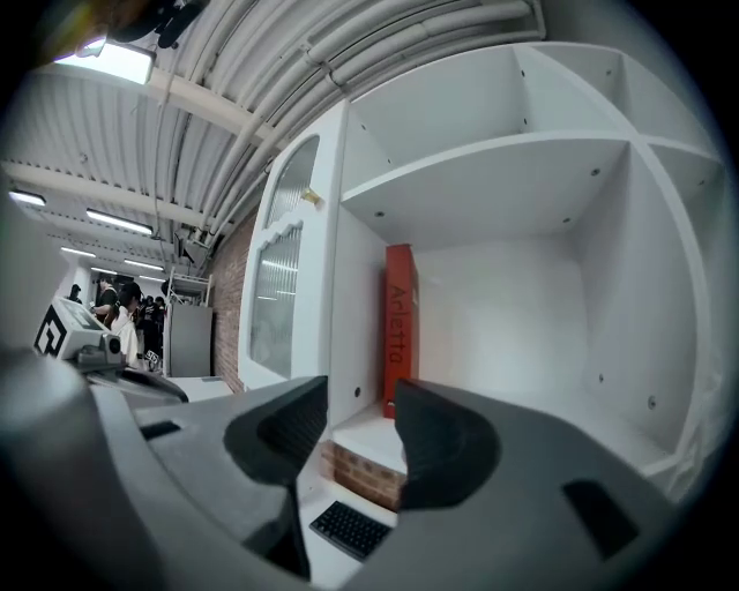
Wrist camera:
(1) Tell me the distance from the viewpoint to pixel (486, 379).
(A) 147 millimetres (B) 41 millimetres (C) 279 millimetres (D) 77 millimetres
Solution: C
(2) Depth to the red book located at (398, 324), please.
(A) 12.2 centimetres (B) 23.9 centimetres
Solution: B
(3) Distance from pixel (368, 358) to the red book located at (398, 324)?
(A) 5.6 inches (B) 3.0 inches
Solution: B
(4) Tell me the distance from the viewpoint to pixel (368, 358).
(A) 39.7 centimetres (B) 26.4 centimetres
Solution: B
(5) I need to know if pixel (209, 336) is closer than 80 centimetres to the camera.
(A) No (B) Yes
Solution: A
